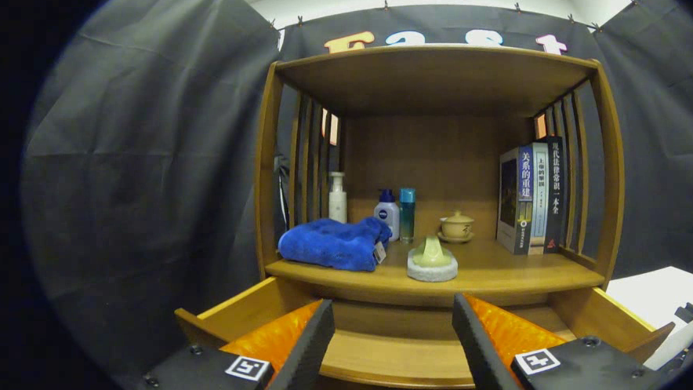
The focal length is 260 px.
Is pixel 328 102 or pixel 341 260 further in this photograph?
pixel 328 102

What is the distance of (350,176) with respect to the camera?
0.720m

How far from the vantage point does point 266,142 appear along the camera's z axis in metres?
0.398

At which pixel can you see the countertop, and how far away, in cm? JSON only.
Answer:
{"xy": [502, 272], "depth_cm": 32.6}

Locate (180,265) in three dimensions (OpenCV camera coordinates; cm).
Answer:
(-60.5, 27.4, 74.2)

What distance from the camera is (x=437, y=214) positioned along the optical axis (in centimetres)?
63.7

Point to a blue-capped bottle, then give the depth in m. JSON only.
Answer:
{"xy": [387, 213], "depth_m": 0.595}

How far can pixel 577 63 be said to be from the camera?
221 millimetres

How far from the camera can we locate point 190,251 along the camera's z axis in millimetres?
795

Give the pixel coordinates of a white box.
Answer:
(667, 300)

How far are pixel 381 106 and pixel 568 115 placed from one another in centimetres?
42.9

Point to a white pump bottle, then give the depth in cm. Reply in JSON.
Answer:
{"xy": [338, 197], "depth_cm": 62.4}

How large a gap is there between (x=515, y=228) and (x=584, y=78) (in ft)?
1.209

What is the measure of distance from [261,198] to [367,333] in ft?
1.013

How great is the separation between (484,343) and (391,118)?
68.0 cm

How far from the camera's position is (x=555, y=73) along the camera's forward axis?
0.277m

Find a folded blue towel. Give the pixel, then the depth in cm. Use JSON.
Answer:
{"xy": [334, 242], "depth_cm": 39.4}

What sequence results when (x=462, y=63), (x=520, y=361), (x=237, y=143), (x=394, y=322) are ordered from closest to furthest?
(x=520, y=361), (x=462, y=63), (x=394, y=322), (x=237, y=143)

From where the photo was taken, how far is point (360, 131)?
0.709 metres

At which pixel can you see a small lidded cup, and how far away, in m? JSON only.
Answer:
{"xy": [457, 226], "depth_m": 0.534}

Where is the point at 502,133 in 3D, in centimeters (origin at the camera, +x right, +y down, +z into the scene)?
(40.5, -19.5, 57.3)

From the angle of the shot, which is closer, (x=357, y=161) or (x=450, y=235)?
(x=450, y=235)

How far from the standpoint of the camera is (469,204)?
0.607 meters
